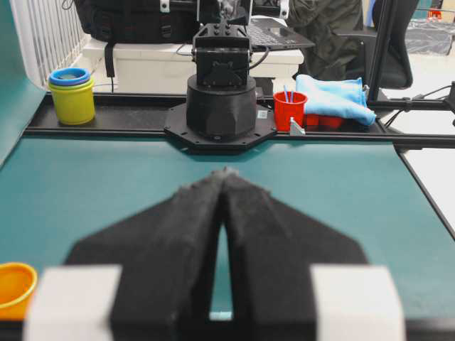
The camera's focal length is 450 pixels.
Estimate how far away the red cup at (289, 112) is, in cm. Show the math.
True size ≈ 4.9 cm
Opposite edges: (274, 112), (303, 112)
Apparent size = 303 − 274 = 29 px
Distance = focal length × true size / apparent size = 450 × 4.9 / 29 = 76.0 cm
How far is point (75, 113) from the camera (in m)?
0.750
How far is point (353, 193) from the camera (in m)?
0.612
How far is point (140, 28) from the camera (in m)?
1.215
